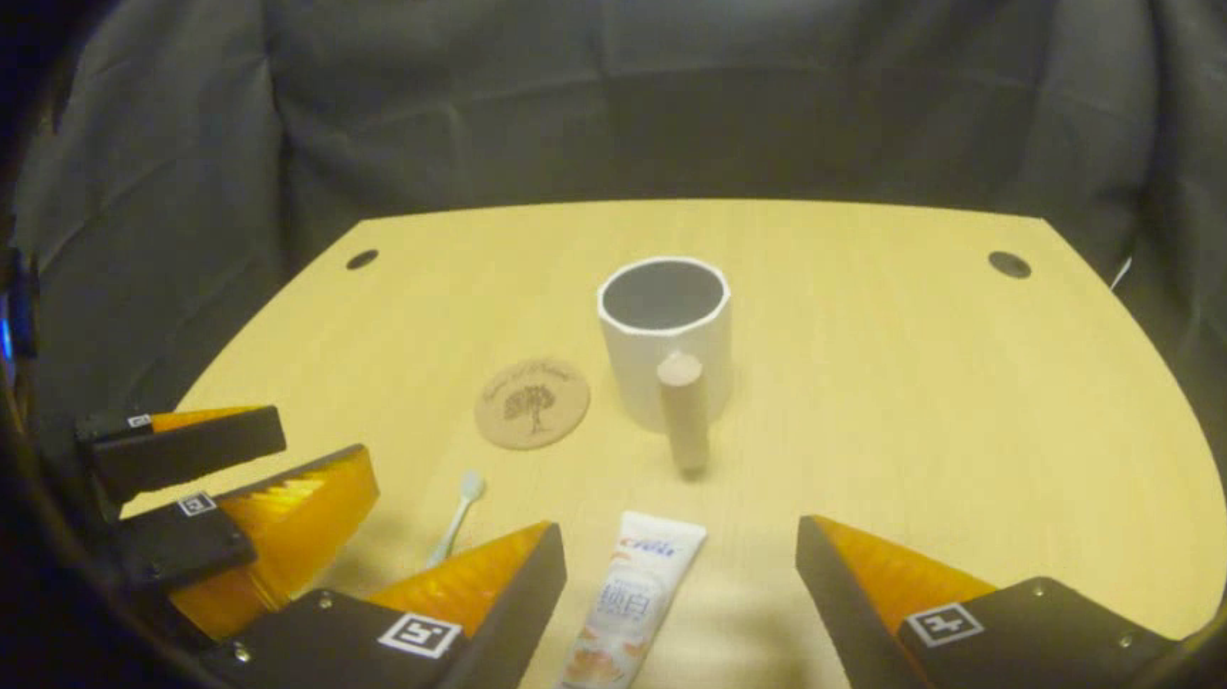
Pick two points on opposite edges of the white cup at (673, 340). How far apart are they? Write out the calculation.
Physical size ≈ 7.0 cm
Edge pixels: (610, 356), (728, 327)
Size in pixels = √((728 - 610)² + (356 - 327)²) = 122 px
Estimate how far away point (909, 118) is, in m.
0.528
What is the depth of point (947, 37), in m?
0.429
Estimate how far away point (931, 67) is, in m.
0.467
